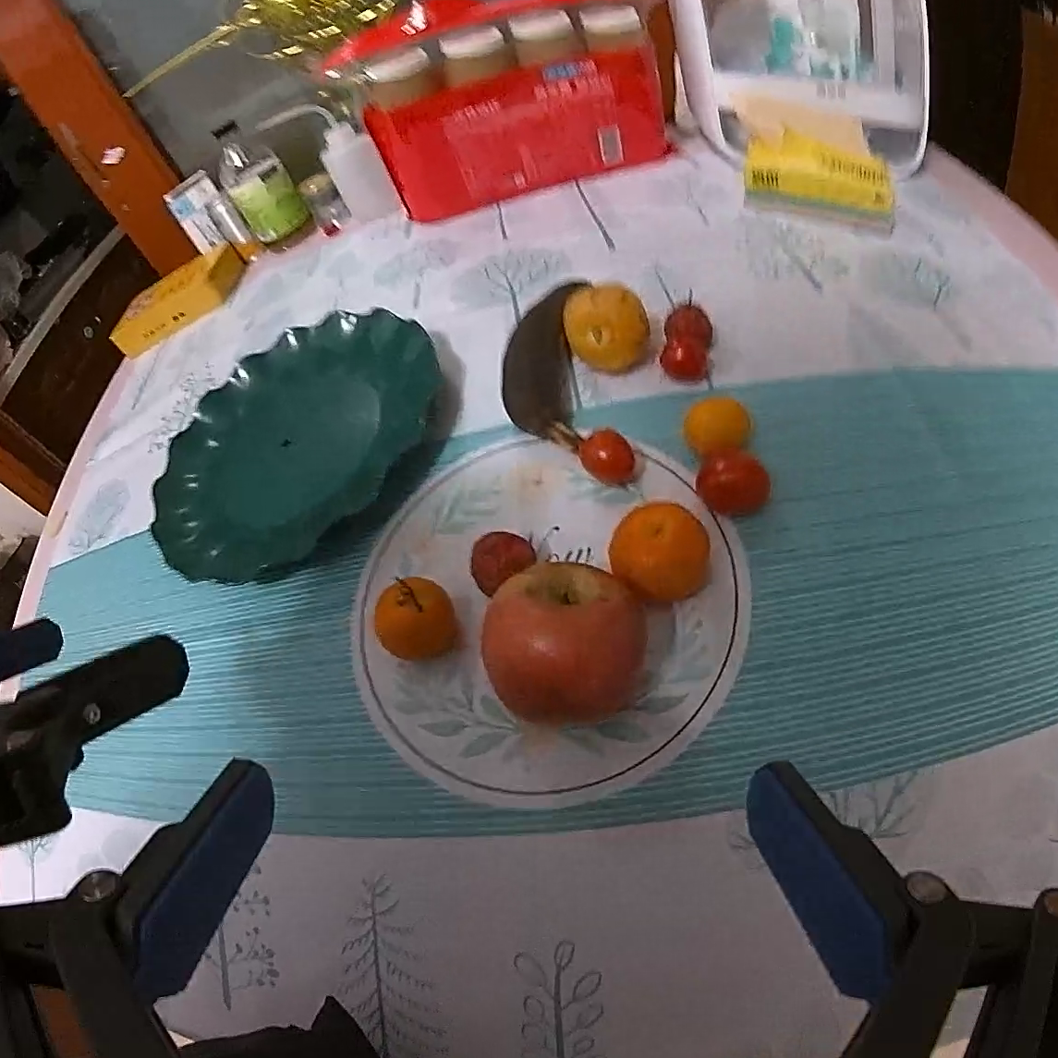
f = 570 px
Nudging the small yellow fruit at pixel 716,424 so it sits nearer the image's vertical centre line means moving it which way, left or right? left
If this image were a map with north pointing up, which of the red apple at pixel 562,628 or the small yellow fruit at pixel 716,424 would lie further north? the small yellow fruit
If the small yellow fruit at pixel 716,424 were pushed a little toward the left edge of the frame, would it get farther from the centre? no
To put the dark green plate at pixel 295,445 at the image centre by sliding the object itself, should it move left or right? right
